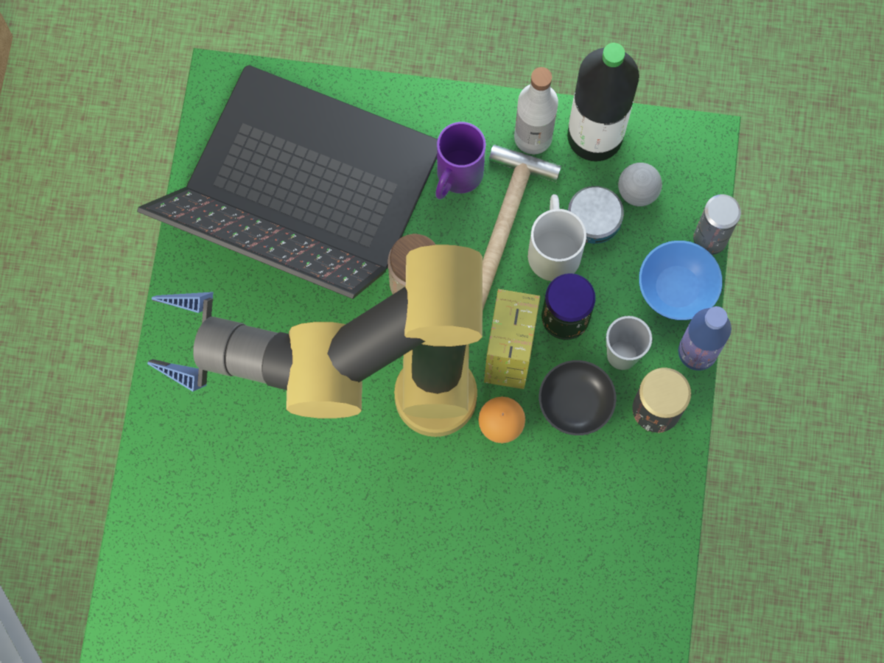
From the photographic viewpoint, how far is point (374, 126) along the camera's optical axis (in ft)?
9.265

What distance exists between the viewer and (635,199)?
275.6 centimetres

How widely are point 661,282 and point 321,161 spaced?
21.99 inches

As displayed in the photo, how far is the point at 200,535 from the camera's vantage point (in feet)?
8.734

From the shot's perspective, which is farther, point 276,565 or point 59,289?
point 59,289

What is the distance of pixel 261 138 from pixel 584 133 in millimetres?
504

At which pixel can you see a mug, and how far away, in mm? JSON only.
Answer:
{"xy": [556, 242], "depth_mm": 2782}

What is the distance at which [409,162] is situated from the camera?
9.212 feet

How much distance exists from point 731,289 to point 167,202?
1.439 meters

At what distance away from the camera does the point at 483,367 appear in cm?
273.2

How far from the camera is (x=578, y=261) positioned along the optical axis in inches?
107.41

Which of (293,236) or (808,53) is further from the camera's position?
(808,53)

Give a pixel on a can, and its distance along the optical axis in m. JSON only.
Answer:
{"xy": [568, 306], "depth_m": 2.644}

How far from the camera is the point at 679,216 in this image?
9.181 feet

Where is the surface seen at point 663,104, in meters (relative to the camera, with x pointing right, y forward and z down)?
(0.467, 3.812, -0.480)

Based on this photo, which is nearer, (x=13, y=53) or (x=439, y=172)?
(x=439, y=172)

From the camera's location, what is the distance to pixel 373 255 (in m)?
2.767

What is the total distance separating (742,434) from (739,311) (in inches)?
10.12

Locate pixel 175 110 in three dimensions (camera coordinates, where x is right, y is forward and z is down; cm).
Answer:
(-56.1, 380.4, -46.5)
